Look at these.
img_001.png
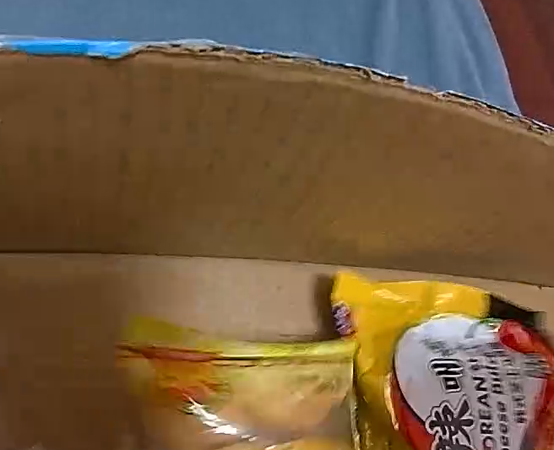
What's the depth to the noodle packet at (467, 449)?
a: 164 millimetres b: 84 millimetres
a: 164 millimetres

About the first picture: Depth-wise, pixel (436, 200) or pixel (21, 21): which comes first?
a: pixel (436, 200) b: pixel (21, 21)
a: pixel (436, 200)

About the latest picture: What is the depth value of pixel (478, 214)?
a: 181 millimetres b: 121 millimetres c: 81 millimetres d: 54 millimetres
a: 181 millimetres

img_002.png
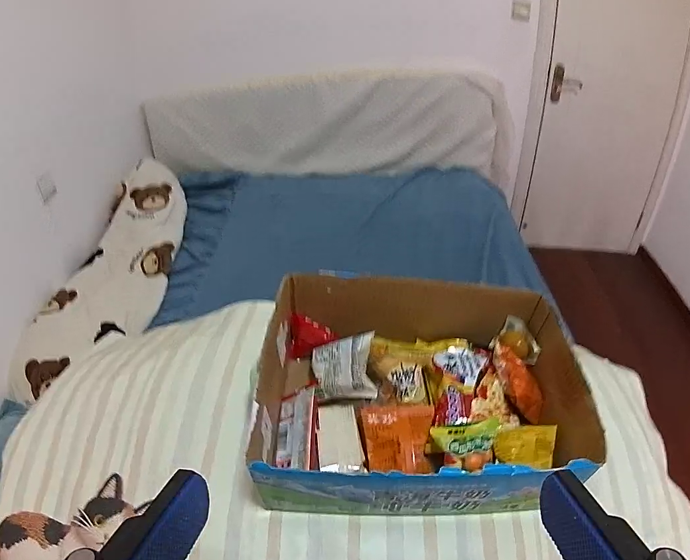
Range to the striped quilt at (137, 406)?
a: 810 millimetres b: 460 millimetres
b: 460 millimetres

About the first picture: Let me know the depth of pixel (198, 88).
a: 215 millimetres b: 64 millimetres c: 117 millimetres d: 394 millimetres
c: 117 millimetres

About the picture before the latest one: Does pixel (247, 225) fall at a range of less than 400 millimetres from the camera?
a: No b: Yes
b: Yes

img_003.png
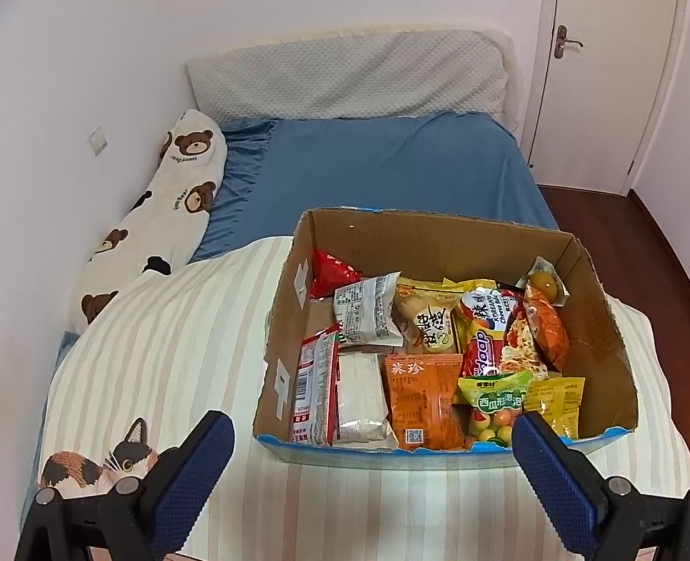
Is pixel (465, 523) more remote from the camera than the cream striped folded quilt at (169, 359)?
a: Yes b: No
b: No

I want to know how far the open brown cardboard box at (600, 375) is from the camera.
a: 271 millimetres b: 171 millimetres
a: 271 millimetres

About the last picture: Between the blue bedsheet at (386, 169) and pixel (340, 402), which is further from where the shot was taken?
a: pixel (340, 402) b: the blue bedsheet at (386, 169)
b: the blue bedsheet at (386, 169)

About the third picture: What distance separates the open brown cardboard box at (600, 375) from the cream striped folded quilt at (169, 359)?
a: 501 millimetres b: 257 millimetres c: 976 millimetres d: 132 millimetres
a: 501 millimetres

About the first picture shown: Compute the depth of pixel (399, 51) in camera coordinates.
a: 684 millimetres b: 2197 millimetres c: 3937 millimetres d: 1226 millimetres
a: 684 millimetres

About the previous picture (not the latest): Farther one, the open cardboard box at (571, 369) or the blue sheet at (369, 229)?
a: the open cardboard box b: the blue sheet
b: the blue sheet

